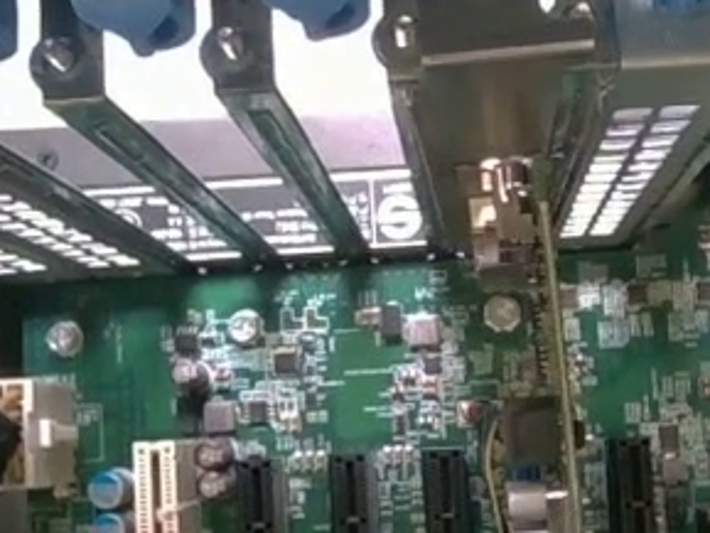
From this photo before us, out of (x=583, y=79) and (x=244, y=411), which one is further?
(x=244, y=411)

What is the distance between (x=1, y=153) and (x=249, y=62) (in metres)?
0.043

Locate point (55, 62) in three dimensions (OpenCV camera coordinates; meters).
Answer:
(-0.035, -0.024, 0.122)

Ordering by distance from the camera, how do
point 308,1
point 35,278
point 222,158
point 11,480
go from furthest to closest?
point 35,278, point 11,480, point 222,158, point 308,1

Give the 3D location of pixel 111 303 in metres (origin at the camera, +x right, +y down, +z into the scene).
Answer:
(-0.055, 0.009, 0.229)

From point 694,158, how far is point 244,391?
0.377ft

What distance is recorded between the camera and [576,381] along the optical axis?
0.213 meters

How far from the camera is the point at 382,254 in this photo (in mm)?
219

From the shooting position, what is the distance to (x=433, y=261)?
22.2 cm

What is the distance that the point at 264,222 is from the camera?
199 millimetres

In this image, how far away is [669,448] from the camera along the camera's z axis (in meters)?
0.208

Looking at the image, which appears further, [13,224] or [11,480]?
[11,480]

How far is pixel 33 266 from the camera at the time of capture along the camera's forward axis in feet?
0.696

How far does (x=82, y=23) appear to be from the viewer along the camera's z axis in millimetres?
121

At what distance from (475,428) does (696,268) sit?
62 mm

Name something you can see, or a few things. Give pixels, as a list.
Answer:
- gpu [531,512]

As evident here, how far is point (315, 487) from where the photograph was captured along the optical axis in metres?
0.216

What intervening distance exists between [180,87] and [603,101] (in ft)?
0.175
